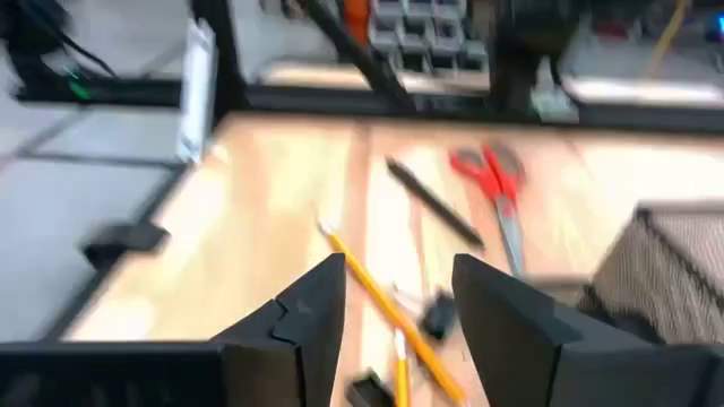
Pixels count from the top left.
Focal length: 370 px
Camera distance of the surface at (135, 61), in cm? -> 266.4
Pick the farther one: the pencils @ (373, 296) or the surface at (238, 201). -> surface at (238, 201)
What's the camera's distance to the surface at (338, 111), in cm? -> 46.2
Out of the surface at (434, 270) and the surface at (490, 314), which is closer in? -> surface at (490, 314)
